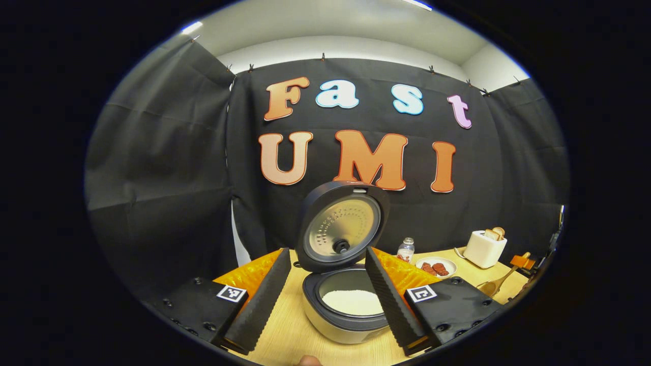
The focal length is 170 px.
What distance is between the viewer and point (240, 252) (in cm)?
87.2

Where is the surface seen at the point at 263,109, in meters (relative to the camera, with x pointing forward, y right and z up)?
(0.791, -0.357, 0.503)

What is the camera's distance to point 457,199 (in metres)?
0.671

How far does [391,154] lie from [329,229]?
55.4 cm

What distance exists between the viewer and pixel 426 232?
701 mm

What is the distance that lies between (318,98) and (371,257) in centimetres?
86.4

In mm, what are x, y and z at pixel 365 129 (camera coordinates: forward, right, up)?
(712, 193, 304)

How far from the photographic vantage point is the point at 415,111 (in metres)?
0.672

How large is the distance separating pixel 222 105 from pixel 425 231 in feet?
4.754

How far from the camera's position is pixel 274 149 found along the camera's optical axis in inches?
31.34

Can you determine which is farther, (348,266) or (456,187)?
(456,187)

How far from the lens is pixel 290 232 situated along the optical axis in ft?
2.786

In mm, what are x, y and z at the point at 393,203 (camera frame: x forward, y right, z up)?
(713, 323, -92)

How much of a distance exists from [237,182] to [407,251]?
931 mm

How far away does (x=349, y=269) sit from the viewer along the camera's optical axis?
1.096 feet

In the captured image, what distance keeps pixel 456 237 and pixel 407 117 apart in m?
0.825

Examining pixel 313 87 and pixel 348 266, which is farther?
pixel 313 87

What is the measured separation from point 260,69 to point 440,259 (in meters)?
1.655

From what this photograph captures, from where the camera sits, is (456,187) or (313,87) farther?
(313,87)

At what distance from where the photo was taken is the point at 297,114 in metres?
0.763

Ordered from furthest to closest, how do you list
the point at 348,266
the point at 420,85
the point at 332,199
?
the point at 420,85, the point at 348,266, the point at 332,199

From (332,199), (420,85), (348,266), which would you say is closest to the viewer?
(332,199)

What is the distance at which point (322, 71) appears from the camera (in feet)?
2.433
